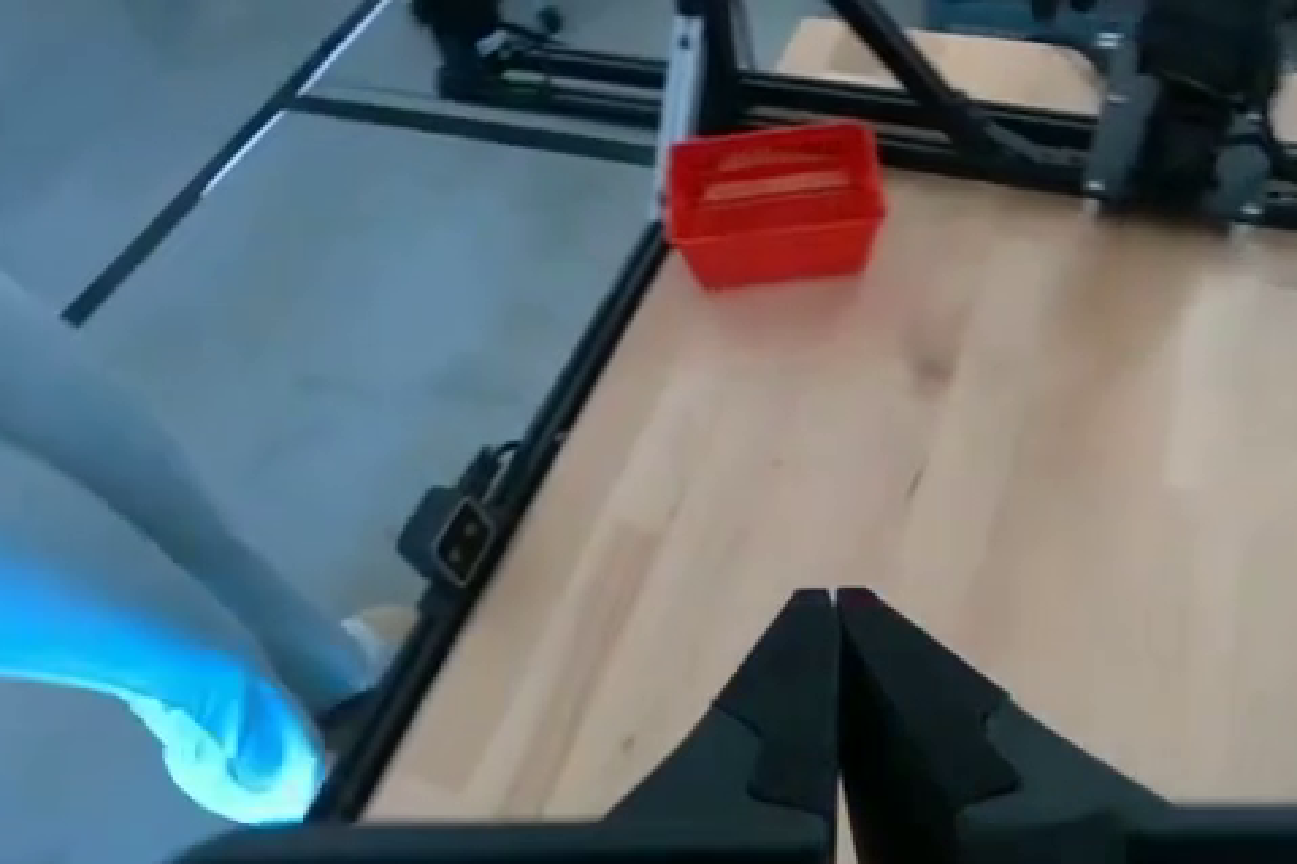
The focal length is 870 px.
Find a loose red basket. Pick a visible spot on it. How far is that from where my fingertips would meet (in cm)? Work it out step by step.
Where the fingertips would meet: at (840, 632), depth: about 10.9 cm
Loose red basket: at (773, 199), depth: about 69.1 cm
Ahead = object depth - fingertip depth = 69.1 - 10.9 = 58.2 cm
Right of the fingertips: about 0.3 cm
Down from the fingertips: about -24.4 cm
Straight-line distance = sqrt(ahead^2 + right^2 + down^2) = sqrt(58.2^2 + 0.3^2 + (-24.4)^2) = 63.1 cm
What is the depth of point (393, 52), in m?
2.538
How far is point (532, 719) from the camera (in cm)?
50.0
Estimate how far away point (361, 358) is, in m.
1.888
